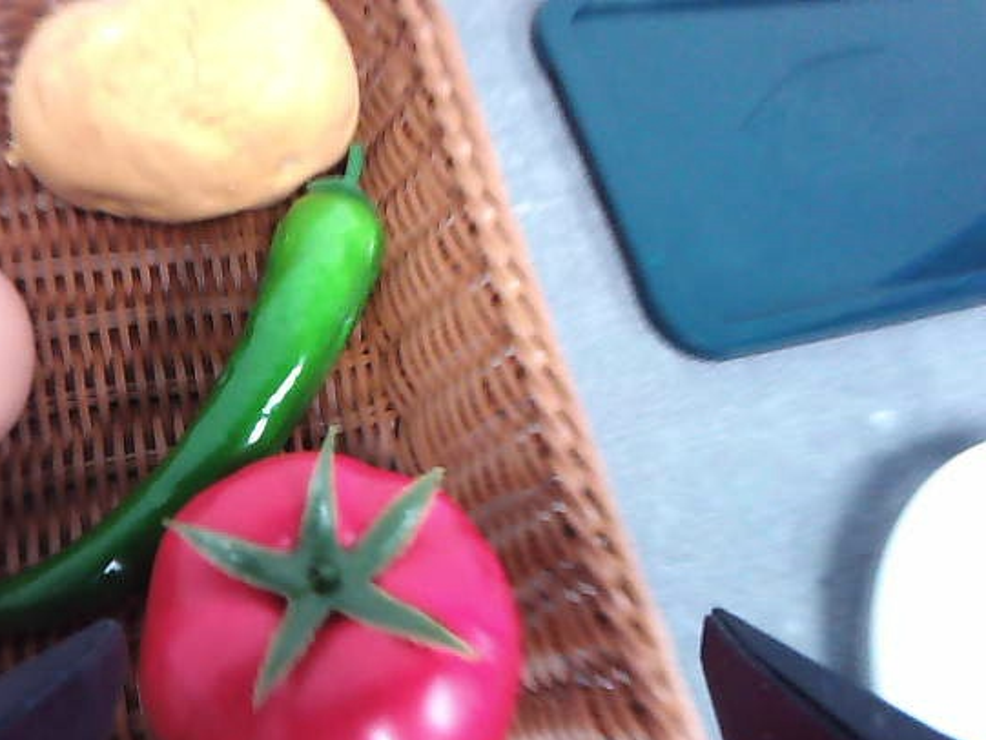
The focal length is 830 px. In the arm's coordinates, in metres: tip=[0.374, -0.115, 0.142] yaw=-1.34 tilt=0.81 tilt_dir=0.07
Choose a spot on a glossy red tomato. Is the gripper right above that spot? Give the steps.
Glossy red tomato: at (332, 646)
Spot straight below the gripper: (395, 672)
Error right in the image ≈ -0.012 m
Error up in the image ≈ 0.005 m
Image right, in the arm's axes = (cos(yaw), sin(yaw)) = (cos(-1.34), sin(-1.34)) = (0.229, -0.973)
Image up, in the arm's axes = (-sin(yaw), cos(yaw)) = (0.973, 0.229)
Move = error right × image right + error up × image up = -0.012 × (0.229, -0.973) + 0.005 × (0.973, 0.229) = (0.002, 0.013) m
New position = tip + move = (0.374, -0.115) + (0.002, 0.013) = (0.376, -0.102) m
Distance to move = √(0.002² + 0.013²) = 0.013 m
Lined up (within 0.02 m)? 0.013 < 0.02, so yes
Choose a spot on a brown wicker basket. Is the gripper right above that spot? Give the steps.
Brown wicker basket: at (549, 440)
Spot straight below the gripper: (395, 672)
Error right in the image ≈ 0.038 m
Error up in the image ≈ 0.058 m
Image right, in the arm's axes = (cos(yaw), sin(yaw)) = (cos(-1.34), sin(-1.34)) = (0.229, -0.973)
Image up, in the arm's axes = (-sin(yaw), cos(yaw)) = (0.973, 0.229)
Move = error right × image right + error up × image up = 0.038 × (0.229, -0.973) + 0.058 × (0.973, 0.229) = (0.065, -0.024) m
New position = tip + move = (0.374, -0.115) + (0.065, -0.024) = (0.439, -0.139) m
Distance to move = √(0.065² + (-0.024)²) = 0.069 m
Lined up (within 0.02 m)? 0.069 ≥ 0.02, so no
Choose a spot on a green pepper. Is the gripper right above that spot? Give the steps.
Green pepper: at (248, 390)
Spot straight below the gripper: (395, 672)
Error right in the image ≈ -0.034 m
Error up in the image ≈ 0.076 m
Image right, in the arm's axes = (cos(yaw), sin(yaw)) = (cos(-1.34), sin(-1.34)) = (0.229, -0.973)
Image up, in the arm's axes = (-sin(yaw), cos(yaw)) = (0.973, 0.229)
Move = error right × image right + error up × image up = -0.034 × (0.229, -0.973) + 0.076 × (0.973, 0.229) = (0.066, 0.050) m
New position = tip + move = (0.374, -0.115) + (0.066, 0.050) = (0.440, -0.065) m
Distance to move = √(0.066² + 0.050²) = 0.083 m
Lined up (within 0.02 m)? 0.083 ≥ 0.02, so no
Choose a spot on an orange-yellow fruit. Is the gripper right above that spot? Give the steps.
Orange-yellow fruit: at (186, 101)
Spot straight below the gripper: (395, 672)
Error right in the image ≈ -0.052 m
Error up in the image ≈ 0.138 m
Image right, in the arm's axes = (cos(yaw), sin(yaw)) = (cos(-1.34), sin(-1.34)) = (0.229, -0.973)
Image up, in the arm's axes = (-sin(yaw), cos(yaw)) = (0.973, 0.229)
Move = error right × image right + error up × image up = -0.052 × (0.229, -0.973) + 0.138 × (0.973, 0.229) = (0.122, 0.082) m
New position = tip + move = (0.374, -0.115) + (0.122, 0.082) = (0.496, -0.033) m
Distance to move = √(0.122² + 0.082²) = 0.147 m
Lined up (within 0.02 m)? 0.147 ≥ 0.02, so no
